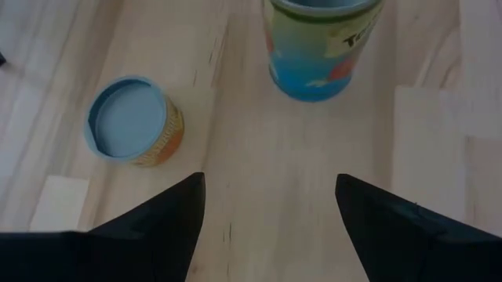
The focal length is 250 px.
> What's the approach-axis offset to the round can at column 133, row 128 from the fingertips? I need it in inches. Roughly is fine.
Approximately 3 in
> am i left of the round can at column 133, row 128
No
